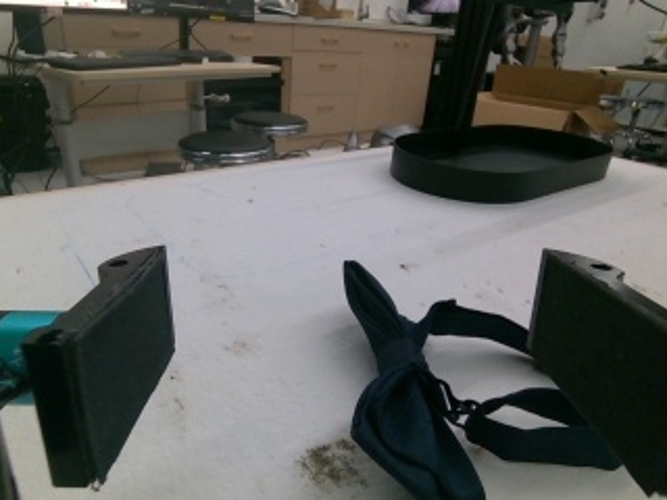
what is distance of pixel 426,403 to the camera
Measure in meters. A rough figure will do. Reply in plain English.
The distance between the lens and pixel 426,403 is 0.16 m.
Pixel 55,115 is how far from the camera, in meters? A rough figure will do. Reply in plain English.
Seen from the camera, pixel 55,115 lies at a depth of 1.57 m.
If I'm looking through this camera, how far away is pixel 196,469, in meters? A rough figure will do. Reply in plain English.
The z-distance from the camera to pixel 196,469 is 0.15 m.
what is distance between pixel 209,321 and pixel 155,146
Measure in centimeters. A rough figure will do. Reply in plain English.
A straight line from pixel 209,321 to pixel 155,146 would be 190 cm long.
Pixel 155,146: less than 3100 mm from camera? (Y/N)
Y.
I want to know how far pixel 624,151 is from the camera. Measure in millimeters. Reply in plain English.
Measured from the camera, pixel 624,151 is 3558 mm away.
